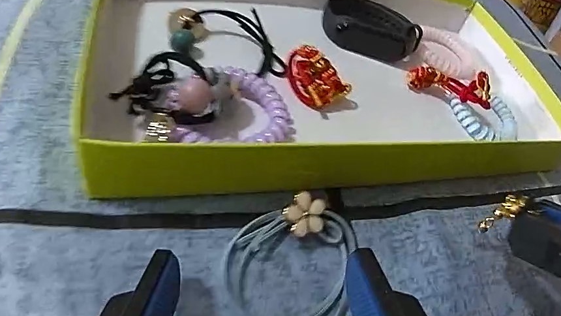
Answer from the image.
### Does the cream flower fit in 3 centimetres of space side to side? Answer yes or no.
Yes.

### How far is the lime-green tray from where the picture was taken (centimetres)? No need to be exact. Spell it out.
Thirteen centimetres.

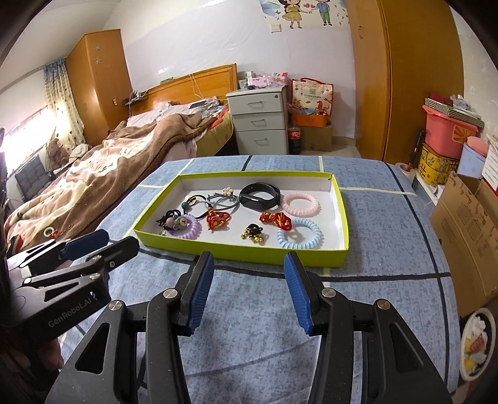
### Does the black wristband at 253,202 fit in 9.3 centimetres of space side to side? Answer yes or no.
Yes.

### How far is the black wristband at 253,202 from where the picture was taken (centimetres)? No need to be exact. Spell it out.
Twenty-seven centimetres.

